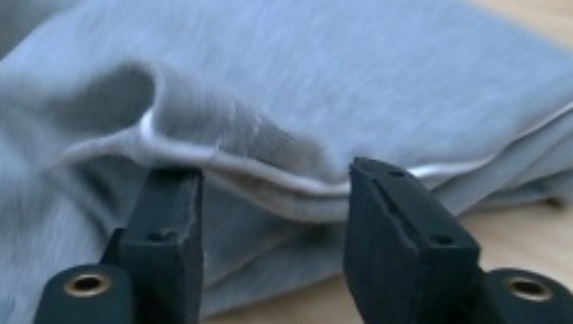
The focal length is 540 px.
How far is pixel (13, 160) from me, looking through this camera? Along the camera's viewing axis, pixel (13, 160) is 0.190 metres out.
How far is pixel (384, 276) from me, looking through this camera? Along the camera's viewing axis, pixel (384, 276) is 0.082 metres out.
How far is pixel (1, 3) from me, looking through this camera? Along the camera's viewing axis, pixel (1, 3) is 0.232 metres out.
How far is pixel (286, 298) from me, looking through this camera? Along the camera's viewing axis, pixel (286, 298) is 0.173 metres out.
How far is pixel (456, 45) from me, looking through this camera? Along the camera's viewing axis, pixel (456, 45) is 0.225 metres out.
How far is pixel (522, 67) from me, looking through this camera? Along the camera's viewing axis, pixel (522, 67) is 0.215 metres out.
